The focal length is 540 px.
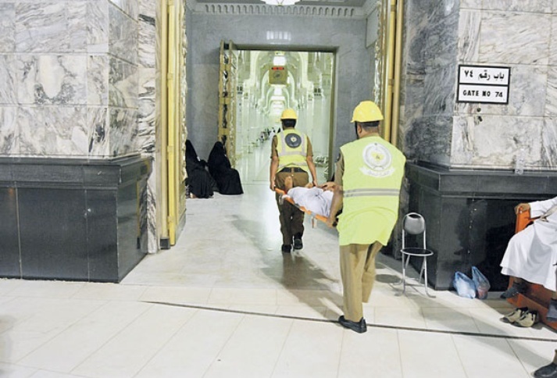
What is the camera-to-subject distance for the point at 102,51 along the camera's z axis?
510 cm

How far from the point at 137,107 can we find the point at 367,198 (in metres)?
3.26

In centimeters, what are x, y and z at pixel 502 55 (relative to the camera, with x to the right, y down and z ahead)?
(214, -127, 513)

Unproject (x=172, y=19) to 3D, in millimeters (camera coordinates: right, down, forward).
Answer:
(-1282, -2051, 6484)

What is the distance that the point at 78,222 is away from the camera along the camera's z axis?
5.21m

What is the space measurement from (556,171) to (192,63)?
10.0 meters

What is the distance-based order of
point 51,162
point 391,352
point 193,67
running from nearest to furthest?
point 391,352, point 51,162, point 193,67

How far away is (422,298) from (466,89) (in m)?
2.04

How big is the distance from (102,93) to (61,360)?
263 cm

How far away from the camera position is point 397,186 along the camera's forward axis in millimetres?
4078

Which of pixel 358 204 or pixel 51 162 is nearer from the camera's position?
pixel 358 204

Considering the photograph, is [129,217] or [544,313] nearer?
[544,313]

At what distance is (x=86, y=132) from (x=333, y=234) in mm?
4067

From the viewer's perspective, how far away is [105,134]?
5.22m

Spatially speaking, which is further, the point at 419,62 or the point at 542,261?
the point at 419,62

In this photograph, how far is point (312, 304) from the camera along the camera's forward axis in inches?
190

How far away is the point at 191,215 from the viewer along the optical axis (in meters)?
9.10

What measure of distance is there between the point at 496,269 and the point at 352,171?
7.04 feet

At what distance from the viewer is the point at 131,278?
5.50m

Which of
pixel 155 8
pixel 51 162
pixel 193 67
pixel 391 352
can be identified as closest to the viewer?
pixel 391 352

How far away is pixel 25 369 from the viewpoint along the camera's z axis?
3420 millimetres

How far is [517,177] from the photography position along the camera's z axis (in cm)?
503

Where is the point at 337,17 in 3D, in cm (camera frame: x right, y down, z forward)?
(145, -424, 1328)
